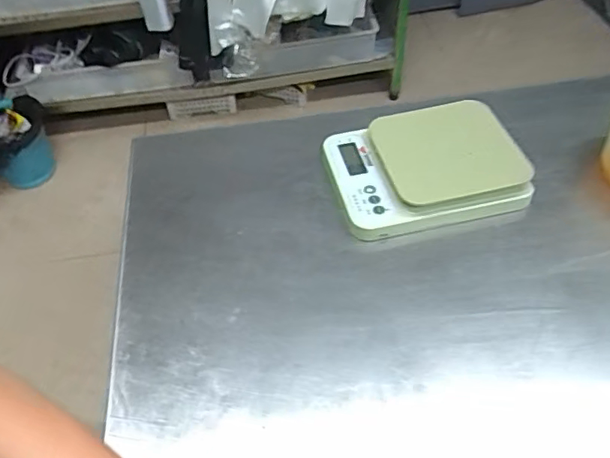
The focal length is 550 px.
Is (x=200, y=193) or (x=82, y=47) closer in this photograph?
(x=200, y=193)

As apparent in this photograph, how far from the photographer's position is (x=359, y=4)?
167.9cm

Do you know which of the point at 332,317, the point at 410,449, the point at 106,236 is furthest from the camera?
the point at 106,236

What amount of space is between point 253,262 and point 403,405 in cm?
20.3

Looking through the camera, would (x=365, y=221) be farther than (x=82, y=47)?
No

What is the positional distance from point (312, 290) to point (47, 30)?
1651 millimetres

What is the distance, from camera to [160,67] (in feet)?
6.224

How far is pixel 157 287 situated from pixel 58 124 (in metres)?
1.784

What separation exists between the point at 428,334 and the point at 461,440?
0.306 feet

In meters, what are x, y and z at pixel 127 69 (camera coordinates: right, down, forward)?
(-0.626, -0.564, 1.902)

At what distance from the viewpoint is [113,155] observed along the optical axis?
195.7 centimetres

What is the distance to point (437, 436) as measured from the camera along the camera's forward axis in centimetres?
45.3

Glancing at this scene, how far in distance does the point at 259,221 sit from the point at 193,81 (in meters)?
1.484

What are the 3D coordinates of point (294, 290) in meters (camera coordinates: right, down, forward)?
(-0.011, 0.060, 0.542)

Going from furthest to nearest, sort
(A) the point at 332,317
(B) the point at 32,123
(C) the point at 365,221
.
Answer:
1. (B) the point at 32,123
2. (C) the point at 365,221
3. (A) the point at 332,317

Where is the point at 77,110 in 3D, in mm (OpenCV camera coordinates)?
(-864, -449, 2030)

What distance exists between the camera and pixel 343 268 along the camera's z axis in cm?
55.7

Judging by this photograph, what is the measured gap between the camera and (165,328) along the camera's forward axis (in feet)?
1.674

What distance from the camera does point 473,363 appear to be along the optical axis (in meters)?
0.491

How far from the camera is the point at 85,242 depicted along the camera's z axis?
5.665ft

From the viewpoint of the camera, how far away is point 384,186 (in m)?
0.594

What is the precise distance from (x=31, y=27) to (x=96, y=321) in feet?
3.256

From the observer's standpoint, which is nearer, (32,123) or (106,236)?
(106,236)
